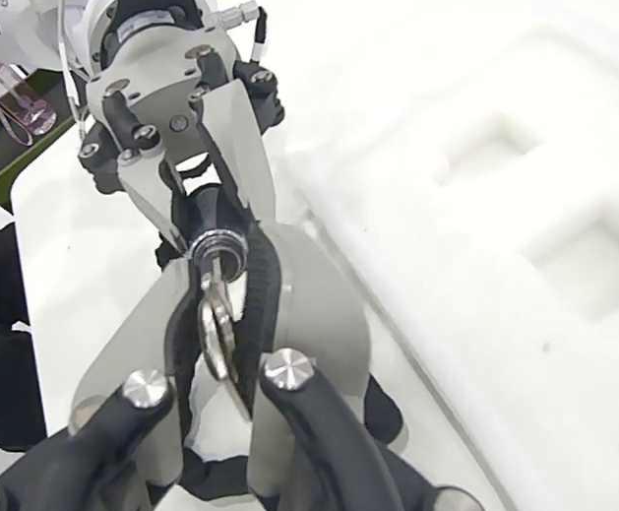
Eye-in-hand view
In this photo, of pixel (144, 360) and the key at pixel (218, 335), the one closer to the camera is pixel (144, 360).
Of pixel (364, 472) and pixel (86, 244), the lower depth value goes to pixel (364, 472).
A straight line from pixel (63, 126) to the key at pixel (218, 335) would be 87 centimeters long.
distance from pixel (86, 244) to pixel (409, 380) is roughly 34 centimeters
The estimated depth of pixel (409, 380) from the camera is 29 centimeters.
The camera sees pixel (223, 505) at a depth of 29 centimeters.
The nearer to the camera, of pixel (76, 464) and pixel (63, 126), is pixel (76, 464).
